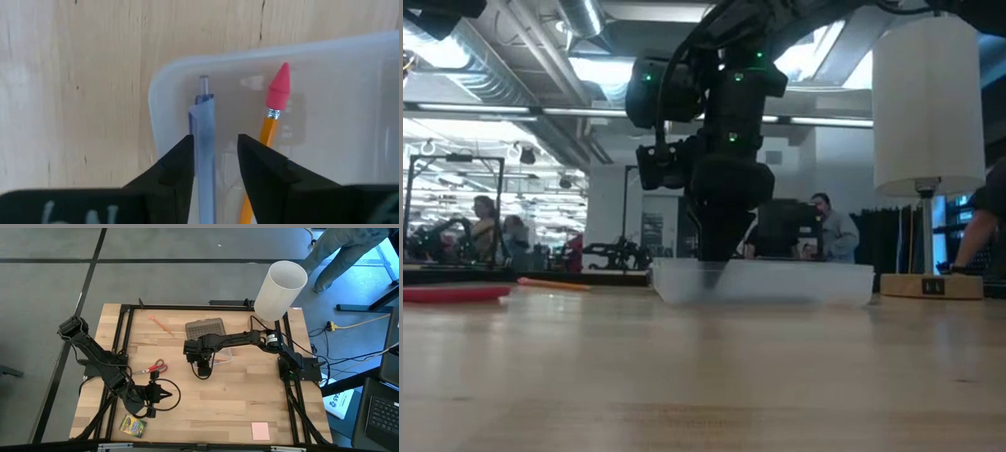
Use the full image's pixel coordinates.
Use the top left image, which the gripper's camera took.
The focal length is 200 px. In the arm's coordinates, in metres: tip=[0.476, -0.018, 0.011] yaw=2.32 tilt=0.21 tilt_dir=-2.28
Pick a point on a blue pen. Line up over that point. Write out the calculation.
Blue pen: at (204, 134)
Where the gripper would land: (215, 139)
Error right in the picture: about -0.007 m
Error up in the picture: about 0.004 m
Picture right, in the arm's axes = (cos(yaw), sin(yaw)) = (cos(2.32), sin(2.32)) = (-0.681, 0.732)
Picture up, in the arm's axes = (-sin(yaw), cos(yaw)) = (-0.732, -0.681)
Move = error right * picture right + error up * picture up = -0.007 * (-0.681, 0.732) + 0.004 * (-0.732, -0.681) = (0.002, -0.008) m
New position = tip + move = (0.476, -0.018) + (0.002, -0.008) = (0.478, -0.026) m
Length of the move = sqrt(0.002^2 + (-0.008)^2) = 0.008 m
Lined up to begin with (within 0.02 m)? 0.008 < 0.02, so yes
